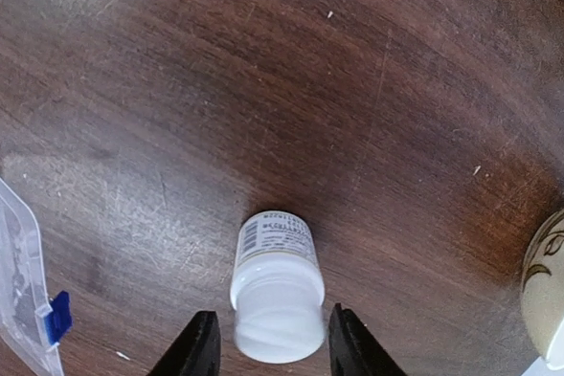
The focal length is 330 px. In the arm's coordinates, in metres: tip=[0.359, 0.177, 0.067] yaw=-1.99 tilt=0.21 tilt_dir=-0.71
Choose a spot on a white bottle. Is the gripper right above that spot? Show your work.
White bottle: pixel (278, 283)
Where the gripper would land: (274, 325)
Offset right in the image ≈ 0.002 m
Offset up in the image ≈ 0.014 m
Image right, in the arm's axes = (cos(yaw), sin(yaw)) = (cos(-1.99), sin(-1.99)) = (-0.407, -0.913)
Image up, in the arm's axes = (-sin(yaw), cos(yaw)) = (0.913, -0.407)
Move = offset right × image right + offset up × image up = 0.002 × (-0.407, -0.913) + 0.014 × (0.913, -0.407) = (0.012, -0.008) m
Target = tip + move = (0.359, 0.177) + (0.012, -0.008) = (0.371, 0.169) m
Length of the move = √(0.012² + (-0.008)²) = 0.014 m
Lined up (within 0.02 m)? 0.014 < 0.02, so yes
